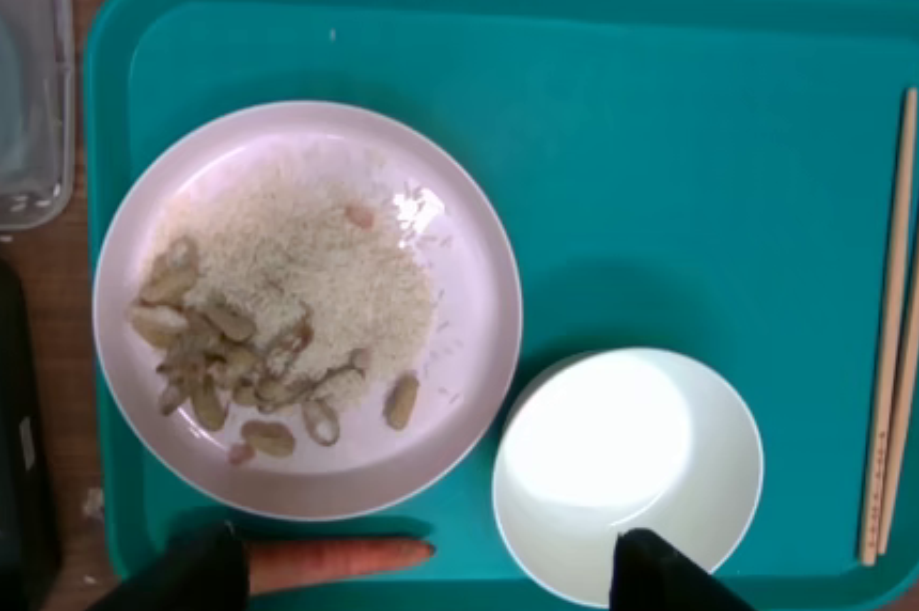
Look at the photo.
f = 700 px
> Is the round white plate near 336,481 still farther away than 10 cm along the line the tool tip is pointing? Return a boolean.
true
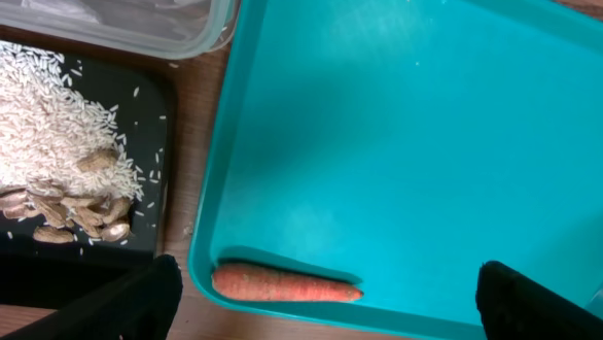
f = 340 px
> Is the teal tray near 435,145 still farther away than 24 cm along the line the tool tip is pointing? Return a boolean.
false
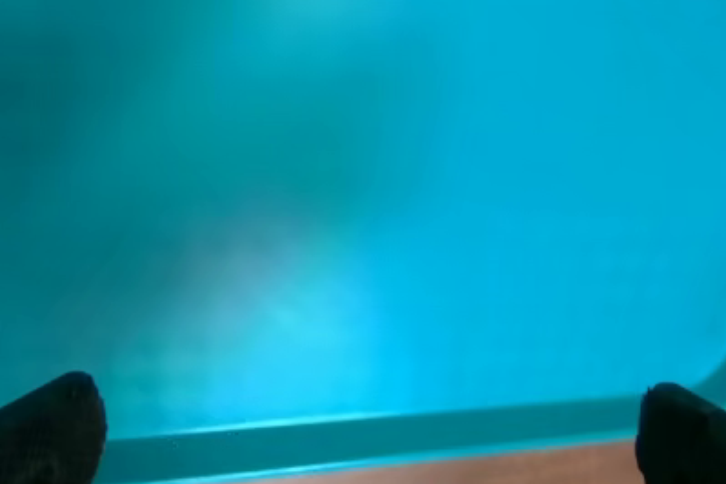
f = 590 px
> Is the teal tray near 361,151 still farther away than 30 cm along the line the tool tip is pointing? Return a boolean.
false
